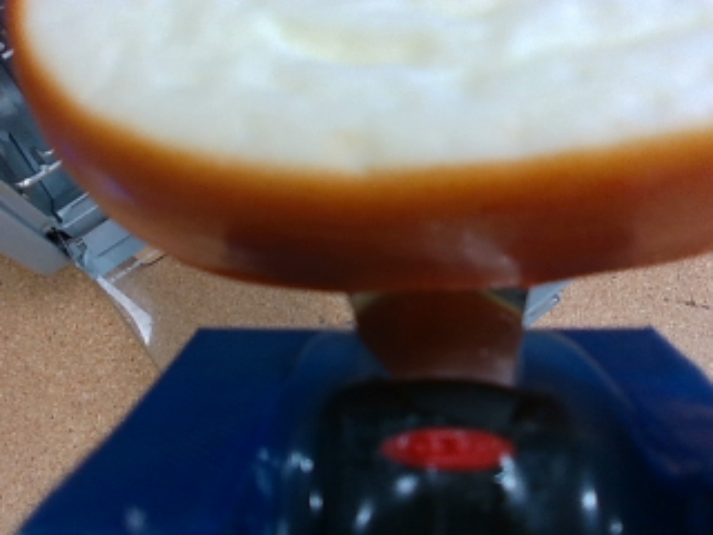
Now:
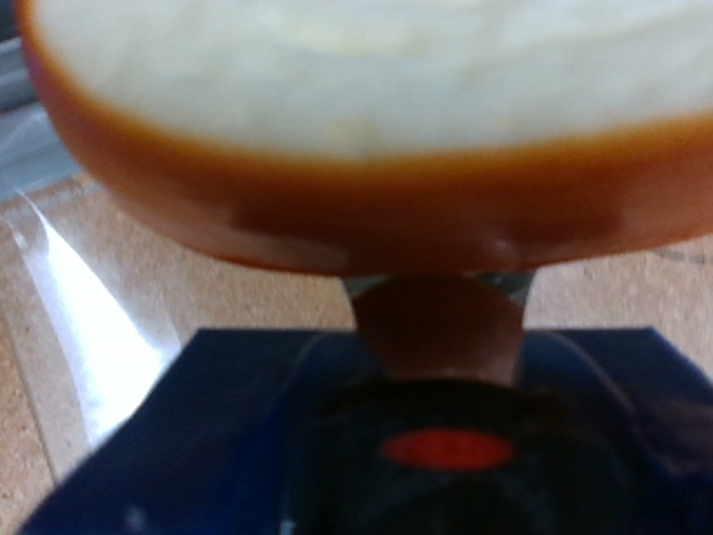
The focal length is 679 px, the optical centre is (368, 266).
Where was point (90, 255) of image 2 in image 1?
[158, 304]
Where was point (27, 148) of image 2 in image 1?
[122, 234]
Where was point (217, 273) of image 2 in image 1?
[239, 291]
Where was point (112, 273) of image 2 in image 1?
[175, 310]
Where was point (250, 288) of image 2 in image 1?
[262, 294]
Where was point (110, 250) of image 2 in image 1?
[169, 298]
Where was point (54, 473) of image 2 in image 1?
hidden
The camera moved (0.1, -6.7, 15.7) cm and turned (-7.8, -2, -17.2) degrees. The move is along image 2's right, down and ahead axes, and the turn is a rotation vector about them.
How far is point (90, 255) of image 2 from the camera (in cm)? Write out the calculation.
Match in image 1: (158, 304)
Lens distortion: small
Corrected for the turn = (158, 304) rotated by (7.8, 2, 17.2) degrees = (194, 153)
Shift in x = 194 - 90 = 104 px
Pixels from centre = 194 - 368 = -174 px
Depth = (focal length × move right - pixels from centre × move ahead) / shift = (679 × 0.1 - (-174) × 15.7) / 104 = (67.9 - (-2731.8)) / 104 = 2799.7 / 104 = 26.9 cm
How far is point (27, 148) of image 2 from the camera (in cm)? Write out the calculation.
Match in image 1: (122, 234)
Lens distortion: small
Corrected for the turn = (122, 234) rotated by (7.8, 2, 17.2) degrees = (177, 73)
Shift in x = 177 - 27 = 150 px
Pixels from centre = 177 - 368 = -191 px
Depth = (focal length × move right - pixels from centre × move ahead) / shift = (679 × 0.1 - (-191) × 15.7) / 150 = (67.9 - (-2998.7)) / 150 = 3066.6 / 150 = 20.4 cm
